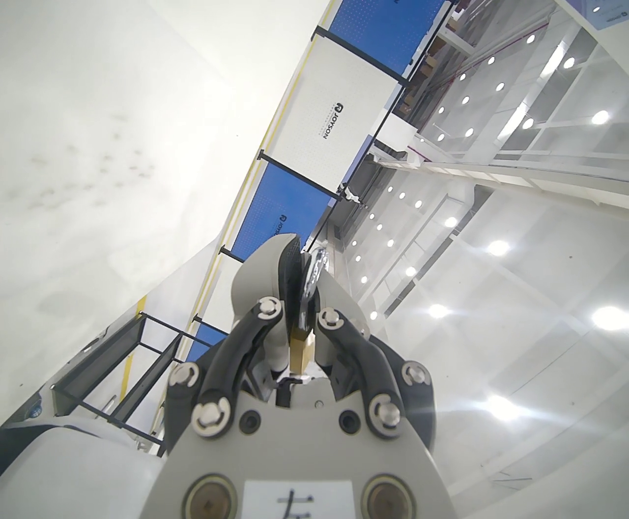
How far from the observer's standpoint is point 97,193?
0.577 ft

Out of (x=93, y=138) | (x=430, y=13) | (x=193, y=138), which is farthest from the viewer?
(x=430, y=13)

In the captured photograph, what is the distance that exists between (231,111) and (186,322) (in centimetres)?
420.6

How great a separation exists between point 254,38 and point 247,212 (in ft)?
10.210

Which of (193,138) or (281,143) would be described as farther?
(281,143)

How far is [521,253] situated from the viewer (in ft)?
21.735

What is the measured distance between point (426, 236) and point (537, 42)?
7571 mm

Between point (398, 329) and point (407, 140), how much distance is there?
7.822 meters

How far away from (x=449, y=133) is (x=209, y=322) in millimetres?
11839

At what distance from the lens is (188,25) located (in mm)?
163

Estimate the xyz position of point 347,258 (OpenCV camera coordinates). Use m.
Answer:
(2.120, -0.059, 12.154)

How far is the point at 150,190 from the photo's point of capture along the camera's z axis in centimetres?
24.0

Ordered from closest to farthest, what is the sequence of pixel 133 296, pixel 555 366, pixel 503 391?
pixel 133 296, pixel 555 366, pixel 503 391

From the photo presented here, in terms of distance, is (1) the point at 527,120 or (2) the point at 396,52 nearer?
(2) the point at 396,52

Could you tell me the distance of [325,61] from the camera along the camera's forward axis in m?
2.346

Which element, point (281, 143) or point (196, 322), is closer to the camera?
point (281, 143)

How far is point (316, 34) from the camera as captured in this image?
2256 mm

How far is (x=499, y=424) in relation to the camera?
5.925 m

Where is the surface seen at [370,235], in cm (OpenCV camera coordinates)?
(322.0, -120.5, 1170.2)

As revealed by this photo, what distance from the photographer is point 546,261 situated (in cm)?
594.1

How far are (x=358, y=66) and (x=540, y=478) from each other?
931.6 centimetres

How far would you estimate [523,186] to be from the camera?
7.008 metres

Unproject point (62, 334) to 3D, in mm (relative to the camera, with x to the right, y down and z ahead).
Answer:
(-254, 78, 228)
